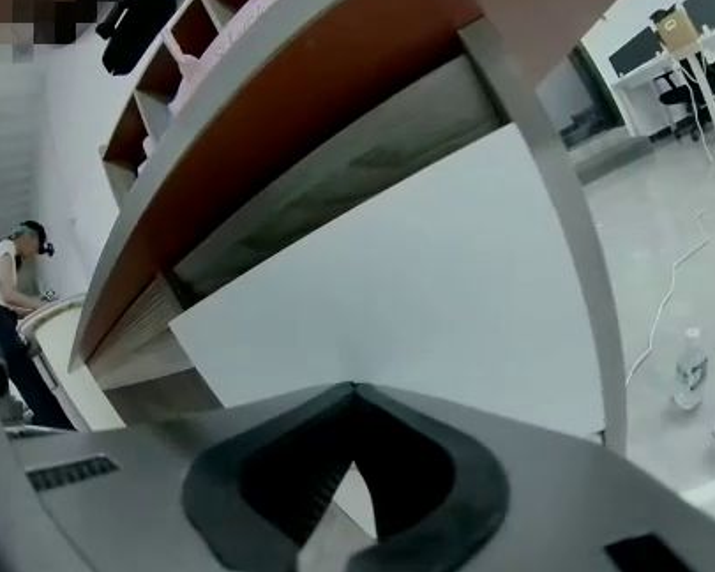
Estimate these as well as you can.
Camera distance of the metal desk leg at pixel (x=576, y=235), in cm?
~6.6 cm
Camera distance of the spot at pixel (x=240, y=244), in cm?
~13.6 cm
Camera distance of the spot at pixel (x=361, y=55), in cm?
~5.6 cm
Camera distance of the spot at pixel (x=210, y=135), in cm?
~6.0 cm
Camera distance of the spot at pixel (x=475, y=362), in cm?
~9.8 cm
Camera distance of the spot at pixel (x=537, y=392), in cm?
~7.6 cm
